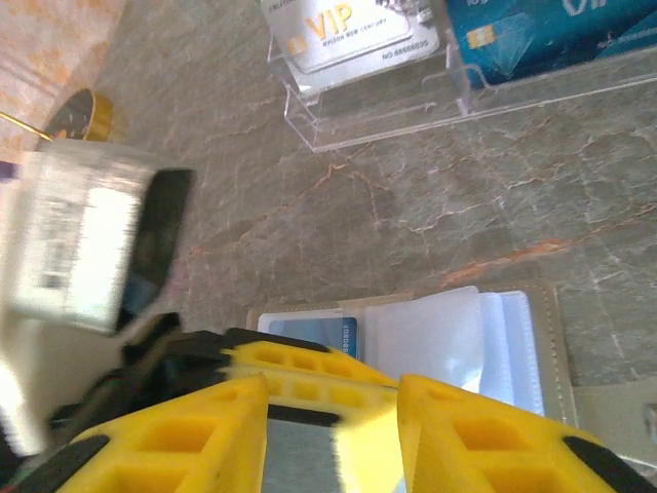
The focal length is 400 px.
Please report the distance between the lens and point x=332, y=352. Roughly 14.7 cm.
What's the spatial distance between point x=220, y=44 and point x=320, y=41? Around 20.9 cm, point to point.
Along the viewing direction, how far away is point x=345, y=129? Close to 24.8 cm.
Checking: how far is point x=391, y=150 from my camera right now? Maybe 22.6 cm.
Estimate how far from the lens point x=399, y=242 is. That's 20.5 cm.
